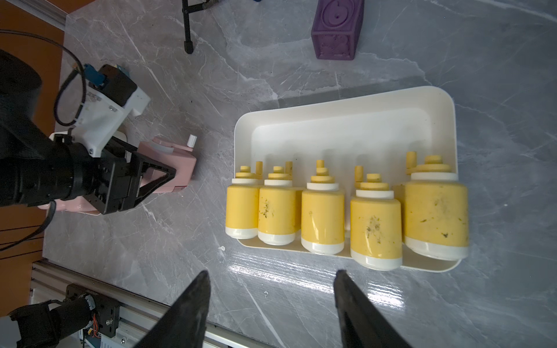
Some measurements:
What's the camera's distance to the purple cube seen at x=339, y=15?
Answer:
about 0.243m
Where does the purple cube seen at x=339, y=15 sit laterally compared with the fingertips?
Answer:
right by 0.081m
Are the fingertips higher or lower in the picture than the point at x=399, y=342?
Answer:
higher
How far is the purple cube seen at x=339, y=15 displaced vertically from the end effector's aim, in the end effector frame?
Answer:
up by 0.140m
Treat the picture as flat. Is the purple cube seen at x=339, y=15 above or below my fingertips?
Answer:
above
